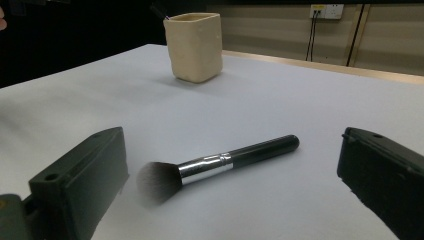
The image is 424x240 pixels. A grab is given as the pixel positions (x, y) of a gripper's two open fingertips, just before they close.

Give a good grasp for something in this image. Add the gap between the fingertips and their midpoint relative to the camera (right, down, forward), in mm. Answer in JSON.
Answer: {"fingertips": [[210, 197], [218, 148]], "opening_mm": 63, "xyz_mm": [4, 48, 209]}

